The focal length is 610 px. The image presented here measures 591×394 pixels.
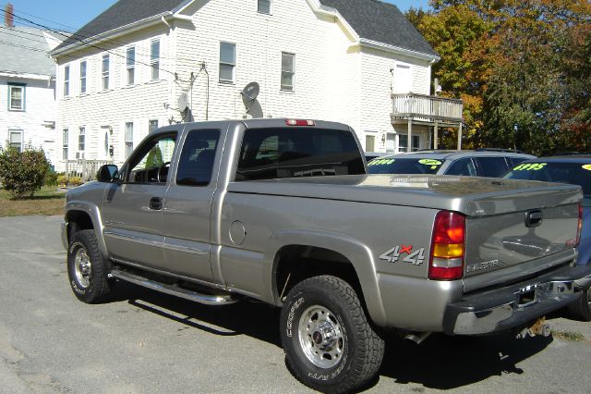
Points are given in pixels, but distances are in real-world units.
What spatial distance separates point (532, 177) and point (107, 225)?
16.6 feet

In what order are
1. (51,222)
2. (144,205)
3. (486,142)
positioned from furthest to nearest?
(486,142), (51,222), (144,205)

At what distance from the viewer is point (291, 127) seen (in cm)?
571

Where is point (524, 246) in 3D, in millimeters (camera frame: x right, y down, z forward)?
(1605, 347, 4277)

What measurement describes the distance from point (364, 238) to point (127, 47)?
852 inches

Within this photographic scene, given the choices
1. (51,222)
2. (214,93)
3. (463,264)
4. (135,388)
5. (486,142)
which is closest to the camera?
(463,264)

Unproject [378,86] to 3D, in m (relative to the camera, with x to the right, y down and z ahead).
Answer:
(3.57, -4.76, 26.28)

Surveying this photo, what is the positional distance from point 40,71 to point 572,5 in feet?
97.8

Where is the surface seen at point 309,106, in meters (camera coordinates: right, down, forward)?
(0.59, -3.71, 25.09)

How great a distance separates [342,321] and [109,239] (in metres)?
3.29

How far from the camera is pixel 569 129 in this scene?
26891 millimetres

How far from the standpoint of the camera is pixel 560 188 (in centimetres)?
468

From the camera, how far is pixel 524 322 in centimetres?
404

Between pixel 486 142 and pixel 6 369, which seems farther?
pixel 486 142

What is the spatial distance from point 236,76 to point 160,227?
17.6 m

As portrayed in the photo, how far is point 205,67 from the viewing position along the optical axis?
21.8m

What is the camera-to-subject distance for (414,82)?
91.9ft

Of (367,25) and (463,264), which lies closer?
(463,264)

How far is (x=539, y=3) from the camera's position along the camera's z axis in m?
32.5

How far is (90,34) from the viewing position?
86.5 feet

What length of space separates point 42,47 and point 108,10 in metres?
12.0

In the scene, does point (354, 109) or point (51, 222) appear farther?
point (354, 109)

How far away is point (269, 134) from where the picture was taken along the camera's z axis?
5.50 m
